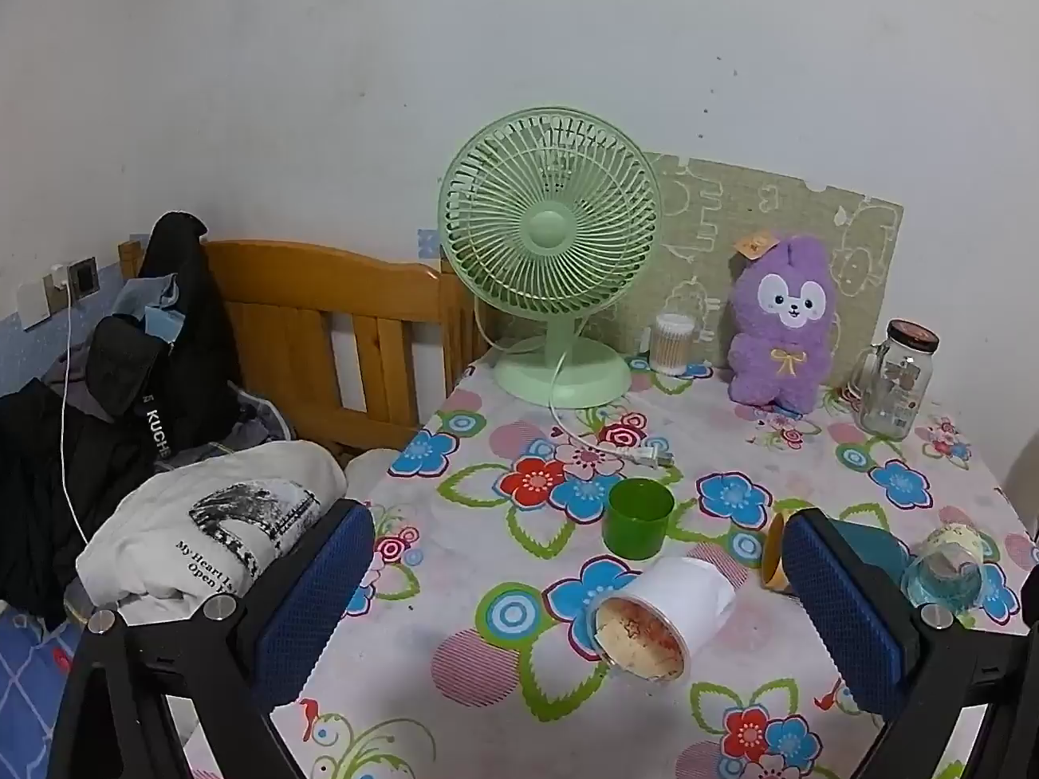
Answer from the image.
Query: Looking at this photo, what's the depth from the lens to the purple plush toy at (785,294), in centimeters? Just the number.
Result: 56.6
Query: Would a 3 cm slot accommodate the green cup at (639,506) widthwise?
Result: no
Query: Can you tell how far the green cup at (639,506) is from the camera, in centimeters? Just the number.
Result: 38.7
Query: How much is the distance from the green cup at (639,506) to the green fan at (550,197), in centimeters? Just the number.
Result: 28.3
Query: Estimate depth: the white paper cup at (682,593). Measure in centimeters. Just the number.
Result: 26.2
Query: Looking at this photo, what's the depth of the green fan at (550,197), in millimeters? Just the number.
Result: 432
